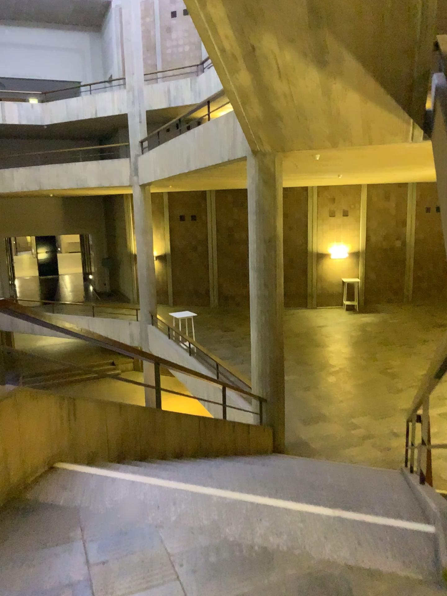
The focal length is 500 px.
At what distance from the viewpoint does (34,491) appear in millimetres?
2439

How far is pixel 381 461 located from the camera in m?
4.51

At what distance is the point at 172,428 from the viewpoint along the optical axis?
425 centimetres

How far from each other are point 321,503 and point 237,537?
1.54 feet

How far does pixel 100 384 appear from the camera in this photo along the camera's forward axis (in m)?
3.31

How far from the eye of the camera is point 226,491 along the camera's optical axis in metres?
2.41

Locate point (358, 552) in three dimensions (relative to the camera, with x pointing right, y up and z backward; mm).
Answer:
(533, -1021, -1943)

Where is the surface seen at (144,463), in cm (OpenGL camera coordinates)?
(-51, -112, -322)

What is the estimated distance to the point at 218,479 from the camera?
9.14ft

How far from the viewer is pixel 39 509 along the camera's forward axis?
7.50 feet

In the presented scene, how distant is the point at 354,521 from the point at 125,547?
97cm

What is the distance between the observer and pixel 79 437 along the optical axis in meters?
2.96

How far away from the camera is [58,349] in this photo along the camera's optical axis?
9.55ft

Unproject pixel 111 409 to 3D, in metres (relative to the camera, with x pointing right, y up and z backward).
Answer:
(-0.75, -0.80, -3.34)
